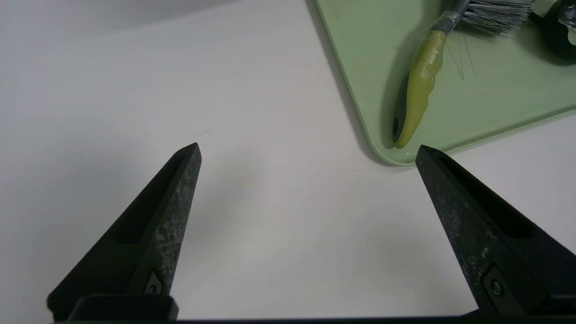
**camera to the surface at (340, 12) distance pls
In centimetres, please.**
Roughly 30.6 centimetres

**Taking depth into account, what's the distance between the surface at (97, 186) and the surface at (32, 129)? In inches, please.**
Roughly 3.4 inches

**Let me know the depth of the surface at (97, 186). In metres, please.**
Roughly 0.266 metres

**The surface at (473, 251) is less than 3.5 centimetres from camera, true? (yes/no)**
No

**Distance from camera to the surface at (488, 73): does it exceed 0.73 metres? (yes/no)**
No

